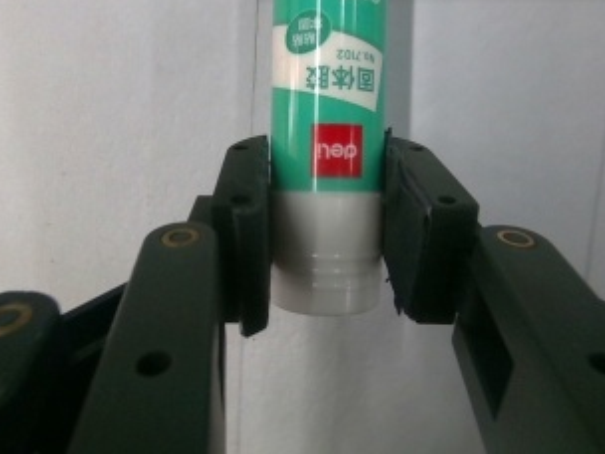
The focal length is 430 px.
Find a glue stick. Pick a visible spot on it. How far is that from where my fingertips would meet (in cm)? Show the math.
Where the fingertips would meet: at (313, 196), depth ≈ 10.8 cm
Glue stick: at (325, 144), depth ≈ 9.1 cm
Ahead = object depth − fingertip depth = 9.1 − 10.8 = -1.7 cm
Right of the fingertips ≈ 0.2 cm
Down from the fingertips ≈ -1.0 cm
Distance = √(ahead² + right² + down²) = √((-1.7)² + 0.2² + (-1.0)²) = 2.0 cm
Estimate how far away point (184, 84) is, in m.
0.13
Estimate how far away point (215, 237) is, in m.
0.08
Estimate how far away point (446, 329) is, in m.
0.12
